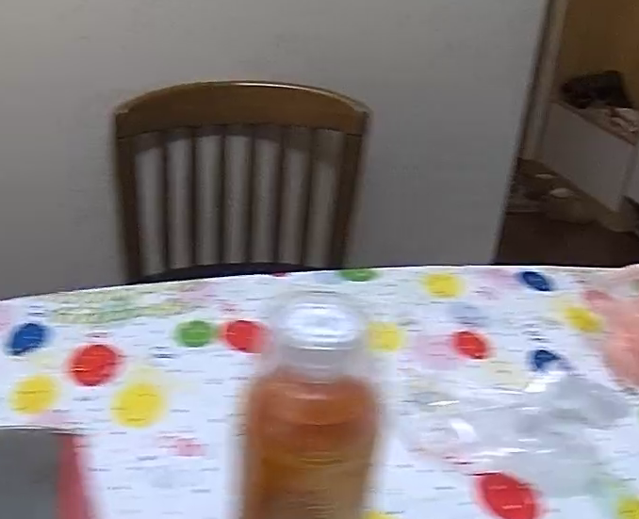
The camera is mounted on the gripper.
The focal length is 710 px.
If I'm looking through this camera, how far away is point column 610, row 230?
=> 9.1 ft
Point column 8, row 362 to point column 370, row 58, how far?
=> 3.1 ft
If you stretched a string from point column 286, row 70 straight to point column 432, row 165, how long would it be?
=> 1.2 ft
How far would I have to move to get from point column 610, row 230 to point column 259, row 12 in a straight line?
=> 6.8 ft
